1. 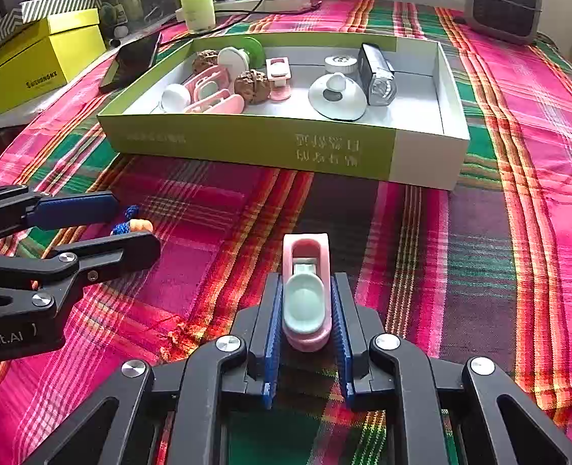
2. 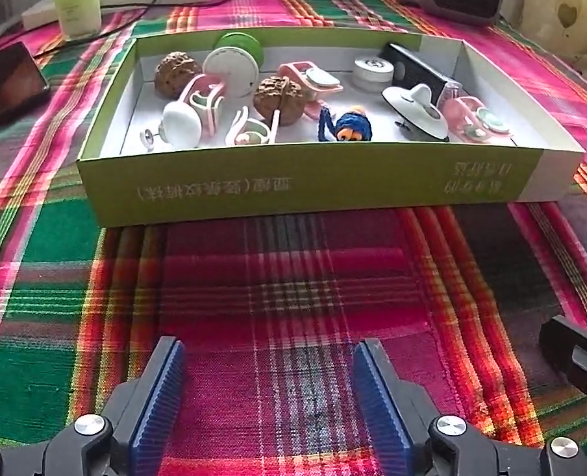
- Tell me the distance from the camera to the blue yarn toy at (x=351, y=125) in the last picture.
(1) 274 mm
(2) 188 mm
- 2
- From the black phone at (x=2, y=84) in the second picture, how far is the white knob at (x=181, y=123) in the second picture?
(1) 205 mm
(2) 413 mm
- 1
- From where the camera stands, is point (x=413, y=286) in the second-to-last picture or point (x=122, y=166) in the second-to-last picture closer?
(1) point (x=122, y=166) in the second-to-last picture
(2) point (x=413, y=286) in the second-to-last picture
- 2
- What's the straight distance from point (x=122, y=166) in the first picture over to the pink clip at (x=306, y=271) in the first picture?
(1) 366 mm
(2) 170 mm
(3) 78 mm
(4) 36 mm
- 2
